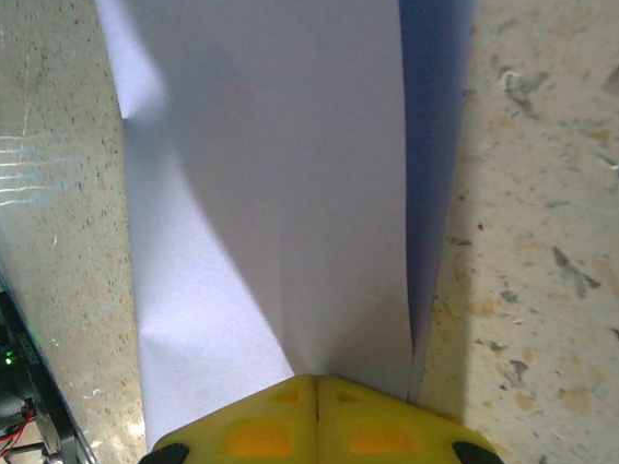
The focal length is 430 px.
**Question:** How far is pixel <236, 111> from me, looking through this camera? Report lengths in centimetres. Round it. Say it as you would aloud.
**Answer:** Nine centimetres.

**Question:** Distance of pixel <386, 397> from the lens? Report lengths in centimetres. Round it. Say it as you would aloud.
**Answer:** Eight centimetres.

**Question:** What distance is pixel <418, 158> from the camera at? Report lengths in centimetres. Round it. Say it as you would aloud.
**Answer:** Seven centimetres.

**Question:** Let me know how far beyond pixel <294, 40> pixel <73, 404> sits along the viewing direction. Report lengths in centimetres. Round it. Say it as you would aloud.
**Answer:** Twenty-two centimetres.

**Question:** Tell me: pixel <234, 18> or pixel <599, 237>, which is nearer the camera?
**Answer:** Pixel <599, 237>.

